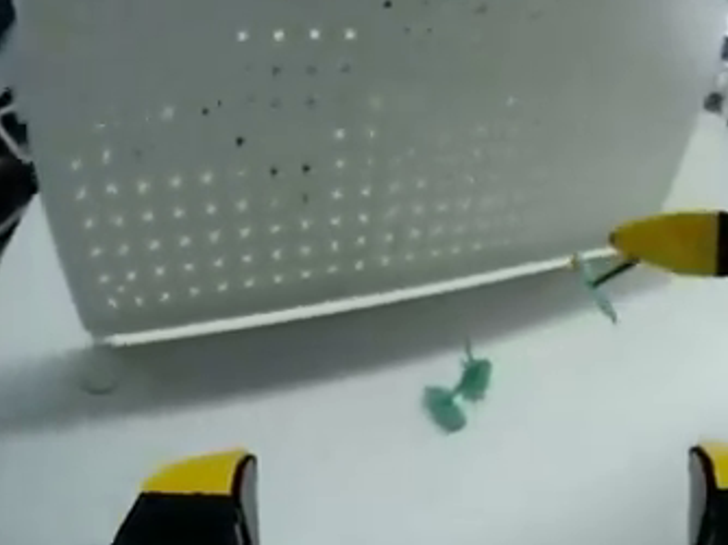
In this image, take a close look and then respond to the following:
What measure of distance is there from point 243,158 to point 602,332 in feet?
1.278

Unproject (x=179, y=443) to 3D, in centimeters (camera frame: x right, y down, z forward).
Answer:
(-14.9, 13.2, 32.7)

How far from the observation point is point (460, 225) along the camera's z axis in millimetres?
447

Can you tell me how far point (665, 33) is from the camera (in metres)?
0.373

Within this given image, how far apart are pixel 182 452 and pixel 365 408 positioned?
15.3 centimetres

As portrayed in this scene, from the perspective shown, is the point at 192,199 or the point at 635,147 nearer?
the point at 192,199

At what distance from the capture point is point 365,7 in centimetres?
29.1

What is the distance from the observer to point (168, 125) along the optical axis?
0.988ft

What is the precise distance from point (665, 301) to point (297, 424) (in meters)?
0.450

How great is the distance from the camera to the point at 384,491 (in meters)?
0.308

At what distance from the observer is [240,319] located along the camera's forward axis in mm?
428

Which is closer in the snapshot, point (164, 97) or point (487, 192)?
point (164, 97)

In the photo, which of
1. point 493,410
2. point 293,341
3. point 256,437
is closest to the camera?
point 256,437

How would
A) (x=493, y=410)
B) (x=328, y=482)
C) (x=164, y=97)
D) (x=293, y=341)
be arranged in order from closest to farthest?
1. (x=164, y=97)
2. (x=328, y=482)
3. (x=493, y=410)
4. (x=293, y=341)

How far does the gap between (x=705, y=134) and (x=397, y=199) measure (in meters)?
1.426

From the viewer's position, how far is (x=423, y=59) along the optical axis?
1.080 feet

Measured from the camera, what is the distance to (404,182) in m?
0.394

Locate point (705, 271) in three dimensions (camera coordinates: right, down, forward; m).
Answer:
(0.131, 0.002, 0.145)

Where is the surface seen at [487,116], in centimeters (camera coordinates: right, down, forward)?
(10.4, -13.6, 37.7)

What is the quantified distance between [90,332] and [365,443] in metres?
0.269

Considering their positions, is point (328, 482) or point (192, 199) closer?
point (328, 482)

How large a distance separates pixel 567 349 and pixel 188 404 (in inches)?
14.01

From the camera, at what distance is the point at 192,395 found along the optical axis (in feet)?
1.200
